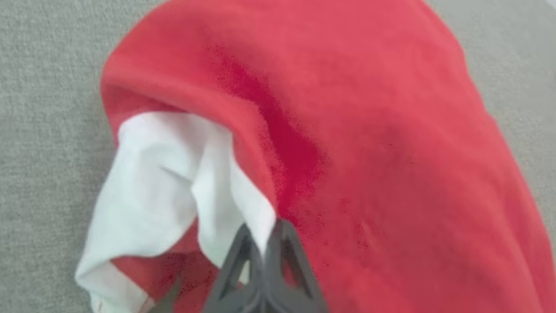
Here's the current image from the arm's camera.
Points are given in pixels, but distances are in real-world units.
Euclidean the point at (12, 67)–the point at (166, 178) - 9 centimetres.
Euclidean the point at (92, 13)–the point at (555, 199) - 30 centimetres.
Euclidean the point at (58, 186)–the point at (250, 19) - 9 centimetres.
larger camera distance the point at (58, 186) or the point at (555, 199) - The point at (555, 199).
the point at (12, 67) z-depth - 16 centimetres.
